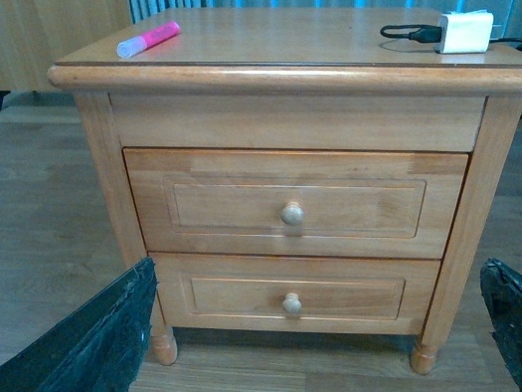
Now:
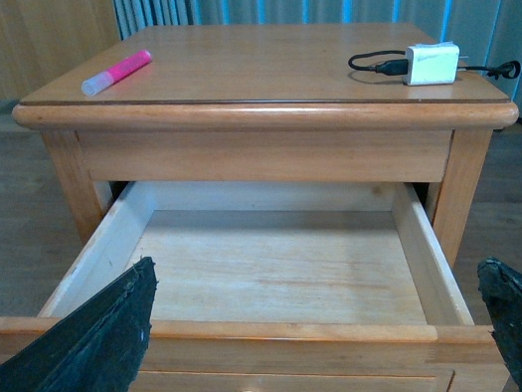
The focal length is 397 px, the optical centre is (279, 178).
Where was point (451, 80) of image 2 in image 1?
[484, 49]
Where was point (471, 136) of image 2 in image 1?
[504, 104]
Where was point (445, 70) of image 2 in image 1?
[479, 38]
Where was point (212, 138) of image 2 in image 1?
[245, 102]
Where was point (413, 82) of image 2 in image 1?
[446, 49]
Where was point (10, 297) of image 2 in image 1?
[23, 280]
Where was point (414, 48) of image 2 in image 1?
[448, 15]
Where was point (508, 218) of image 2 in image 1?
[521, 211]
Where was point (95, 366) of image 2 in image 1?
on the gripper
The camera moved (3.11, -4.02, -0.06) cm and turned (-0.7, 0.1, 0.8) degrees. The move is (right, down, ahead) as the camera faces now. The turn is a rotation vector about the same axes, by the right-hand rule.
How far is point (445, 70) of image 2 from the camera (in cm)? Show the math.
In image 1: (479, 38)
Lens distortion: small
Corrected for the turn = (479, 38) rotated by (0.7, -0.1, -0.8) degrees = (477, 30)
Parallax in y = 30 - 70 = -40 px
Pixels from centre = 30 - 178 = -148 px
Depth = (focal length * move down - pixels from centre * move ahead) / parallax = (397 * (-4.02) - (-148) * (-0.06)) / (-40) = (-1595.94 - 8.88) / (-40) = -1604.82 / (-40) = 40.1 cm
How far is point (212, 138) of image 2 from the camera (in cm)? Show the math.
In image 1: (245, 102)
Lens distortion: small
Corrected for the turn = (245, 102) rotated by (0.7, -0.1, -0.8) degrees = (243, 97)
Parallax in y = 97 - 138 = -41 px
Pixels from centre = 97 - 178 = -81 px
Depth = (focal length * move down - pixels from centre * move ahead) / parallax = (397 * (-4.02) - (-81) * (-0.06)) / (-41) = (-1595.94 - 4.86) / (-41) = -1600.8 / (-41) = 39.0 cm
